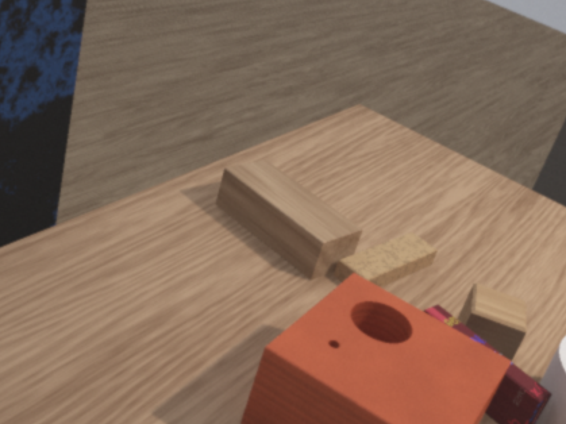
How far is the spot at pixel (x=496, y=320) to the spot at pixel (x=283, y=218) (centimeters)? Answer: 12 cm
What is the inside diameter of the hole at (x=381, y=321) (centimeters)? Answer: 3 cm
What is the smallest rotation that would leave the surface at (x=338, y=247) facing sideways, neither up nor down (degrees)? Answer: 0°
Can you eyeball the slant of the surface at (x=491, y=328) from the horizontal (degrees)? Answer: 89°
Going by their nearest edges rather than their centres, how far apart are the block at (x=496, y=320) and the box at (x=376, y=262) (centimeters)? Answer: 4 cm
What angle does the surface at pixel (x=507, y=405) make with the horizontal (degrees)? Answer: 90°
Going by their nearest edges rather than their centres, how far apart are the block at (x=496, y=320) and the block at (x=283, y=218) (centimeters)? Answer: 7 cm
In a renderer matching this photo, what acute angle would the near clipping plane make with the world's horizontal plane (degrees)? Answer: 61°
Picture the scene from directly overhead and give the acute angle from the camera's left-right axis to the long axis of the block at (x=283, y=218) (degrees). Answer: 46°
